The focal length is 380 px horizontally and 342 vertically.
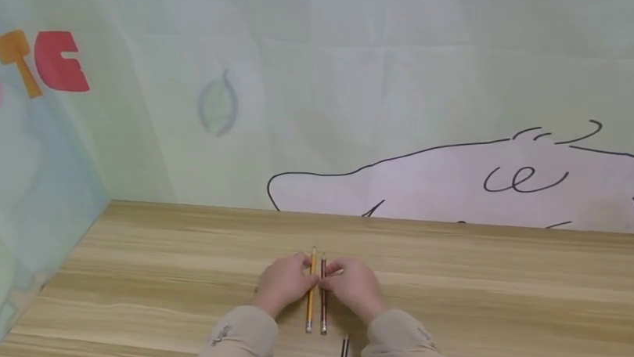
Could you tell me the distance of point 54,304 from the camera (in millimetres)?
520

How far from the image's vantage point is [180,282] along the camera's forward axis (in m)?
0.56

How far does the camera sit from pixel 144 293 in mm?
544

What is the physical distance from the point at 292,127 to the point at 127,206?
35.8 centimetres

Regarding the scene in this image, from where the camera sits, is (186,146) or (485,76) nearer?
(485,76)

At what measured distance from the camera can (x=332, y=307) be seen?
21.37 inches

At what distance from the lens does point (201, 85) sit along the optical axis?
558mm

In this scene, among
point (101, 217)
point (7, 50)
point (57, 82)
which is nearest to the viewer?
point (7, 50)

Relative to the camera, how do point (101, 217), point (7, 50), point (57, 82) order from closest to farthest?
point (7, 50) → point (57, 82) → point (101, 217)

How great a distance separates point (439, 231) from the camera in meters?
0.68

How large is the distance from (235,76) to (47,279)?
44.8 cm

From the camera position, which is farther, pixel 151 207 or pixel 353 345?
pixel 151 207

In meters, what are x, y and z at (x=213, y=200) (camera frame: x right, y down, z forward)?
(-0.194, 0.047, 0.702)

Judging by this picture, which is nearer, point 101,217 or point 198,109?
point 198,109

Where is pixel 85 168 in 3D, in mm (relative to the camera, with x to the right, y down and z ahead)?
(-397, -19, 620)

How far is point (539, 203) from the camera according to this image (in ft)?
2.18

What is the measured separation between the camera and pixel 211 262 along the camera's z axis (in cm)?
59.4

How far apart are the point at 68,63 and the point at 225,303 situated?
45.7cm

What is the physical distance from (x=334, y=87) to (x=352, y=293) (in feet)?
1.01

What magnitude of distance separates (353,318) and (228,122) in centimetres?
37.2

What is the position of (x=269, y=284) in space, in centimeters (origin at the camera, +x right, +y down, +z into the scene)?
(-6.1, 15.1, 48.2)

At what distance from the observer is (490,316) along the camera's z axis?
1.776 ft

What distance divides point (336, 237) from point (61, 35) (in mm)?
535
